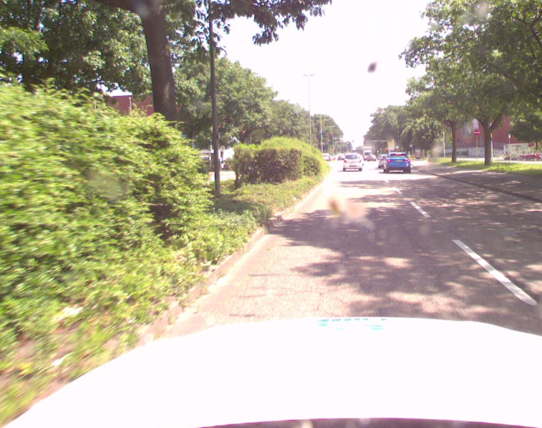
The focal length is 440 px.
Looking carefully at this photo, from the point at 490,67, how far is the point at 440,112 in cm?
2099

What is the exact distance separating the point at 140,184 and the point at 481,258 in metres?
4.67

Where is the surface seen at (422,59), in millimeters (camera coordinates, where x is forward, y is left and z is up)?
(22522, -8473, 8426)

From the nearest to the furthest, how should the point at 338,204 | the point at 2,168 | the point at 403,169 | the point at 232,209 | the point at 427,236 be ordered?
the point at 2,168 < the point at 427,236 < the point at 232,209 < the point at 338,204 < the point at 403,169

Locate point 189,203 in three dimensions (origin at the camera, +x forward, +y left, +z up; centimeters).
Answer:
(652, 108, 17)

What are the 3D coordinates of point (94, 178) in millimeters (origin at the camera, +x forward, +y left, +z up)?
(4600, 1650, 370)

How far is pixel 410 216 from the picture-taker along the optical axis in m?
9.93

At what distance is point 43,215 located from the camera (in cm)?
368

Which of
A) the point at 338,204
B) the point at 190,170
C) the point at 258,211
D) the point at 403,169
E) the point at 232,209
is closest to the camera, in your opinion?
the point at 190,170

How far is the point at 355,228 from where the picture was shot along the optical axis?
8760 millimetres

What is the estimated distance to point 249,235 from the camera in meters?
7.58

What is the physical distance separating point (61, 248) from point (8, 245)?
0.59 meters

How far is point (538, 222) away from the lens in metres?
8.37

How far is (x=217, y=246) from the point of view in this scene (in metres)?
6.13

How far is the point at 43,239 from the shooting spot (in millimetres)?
3709

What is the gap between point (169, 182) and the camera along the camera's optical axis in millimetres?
6147

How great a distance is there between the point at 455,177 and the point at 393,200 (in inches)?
430

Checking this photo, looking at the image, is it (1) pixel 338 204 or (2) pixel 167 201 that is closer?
(2) pixel 167 201

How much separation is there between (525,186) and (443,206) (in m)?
5.38

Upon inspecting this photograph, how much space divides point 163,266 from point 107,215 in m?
0.76

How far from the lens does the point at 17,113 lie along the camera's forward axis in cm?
356

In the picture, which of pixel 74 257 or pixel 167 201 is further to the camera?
pixel 167 201

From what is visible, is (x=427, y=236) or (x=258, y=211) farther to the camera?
(x=258, y=211)
